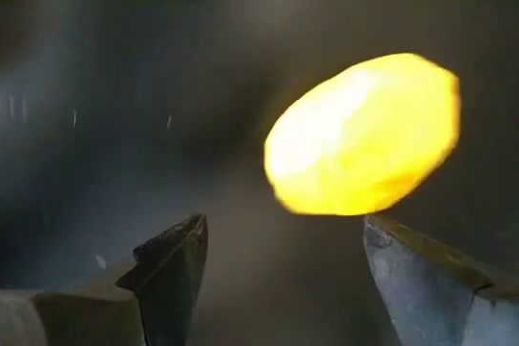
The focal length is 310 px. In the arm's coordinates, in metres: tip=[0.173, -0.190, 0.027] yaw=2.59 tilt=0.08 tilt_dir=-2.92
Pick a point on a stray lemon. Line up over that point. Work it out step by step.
Stray lemon: pixel (363, 135)
Going straight down, the gripper lands at: (278, 193)
Error right in the image ≈ 0.026 m
Error up in the image ≈ 0.032 m
Image right, in the arm's axes = (cos(yaw), sin(yaw)) = (cos(2.59), sin(2.59)) = (-0.852, 0.524)
Image up, in the arm's axes = (-sin(yaw), cos(yaw)) = (-0.524, -0.852)
Move = error right × image right + error up × image up = 0.026 × (-0.852, 0.524) + 0.032 × (-0.524, -0.852) = (-0.039, -0.014) m
New position = tip + move = (0.173, -0.190) + (-0.039, -0.014) = (0.134, -0.204) m
Distance to move = √((-0.039)² + (-0.014)²) = 0.041 m
Lined up before the move (within 0.02 m)? 0.041 ≥ 0.02, so no
